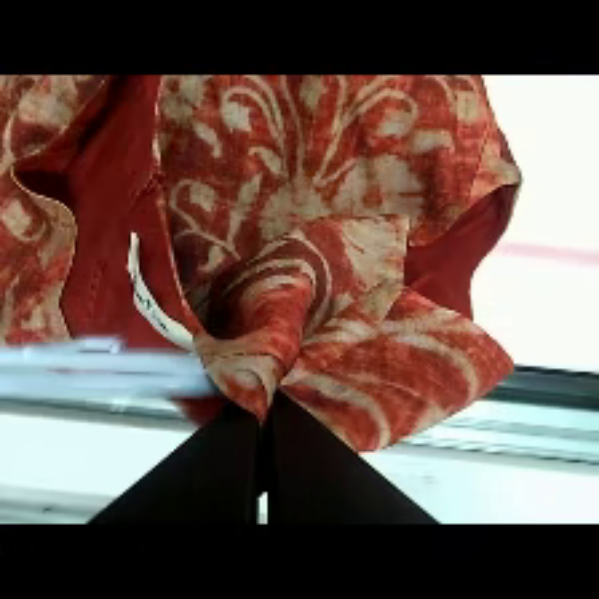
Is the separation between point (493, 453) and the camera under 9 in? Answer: No
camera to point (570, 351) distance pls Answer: 15.8 in
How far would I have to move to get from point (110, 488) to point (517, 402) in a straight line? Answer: 11.8 in
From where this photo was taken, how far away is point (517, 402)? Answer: 16.4 in
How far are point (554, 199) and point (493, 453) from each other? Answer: 6.9 in
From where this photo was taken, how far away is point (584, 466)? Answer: 16.8 in
